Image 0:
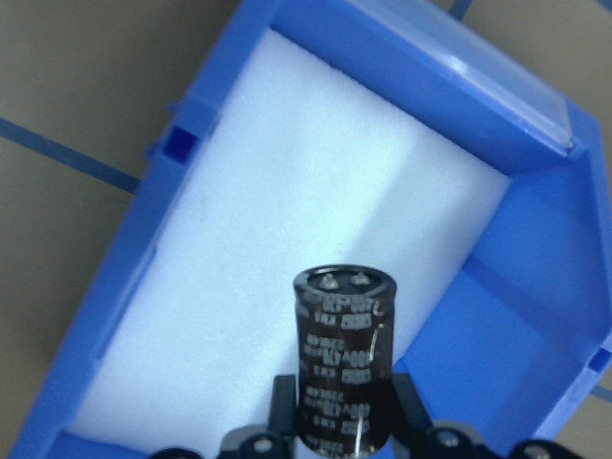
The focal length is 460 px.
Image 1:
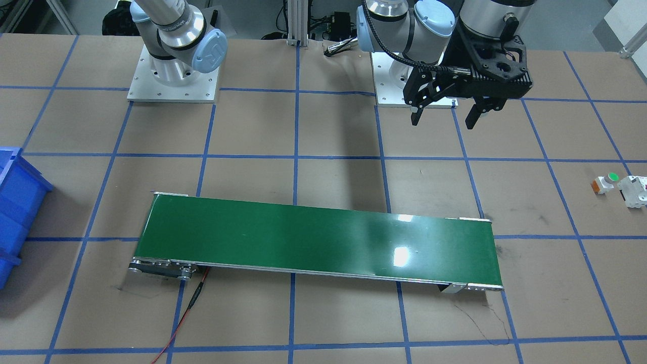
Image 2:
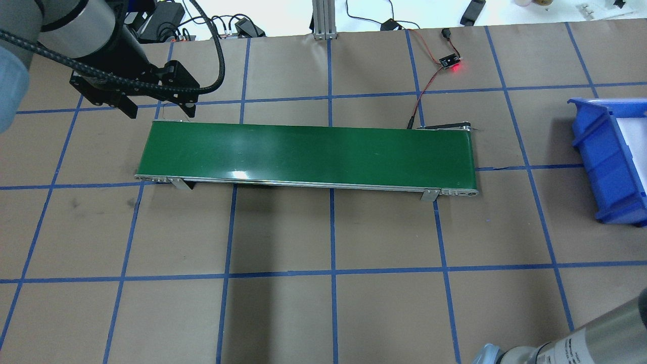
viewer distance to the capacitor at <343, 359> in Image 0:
0.130m
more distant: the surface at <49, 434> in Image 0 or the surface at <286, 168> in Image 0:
the surface at <286, 168> in Image 0
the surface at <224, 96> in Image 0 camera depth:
0.201m
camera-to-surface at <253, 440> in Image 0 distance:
0.114m
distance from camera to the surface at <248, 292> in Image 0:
0.305m
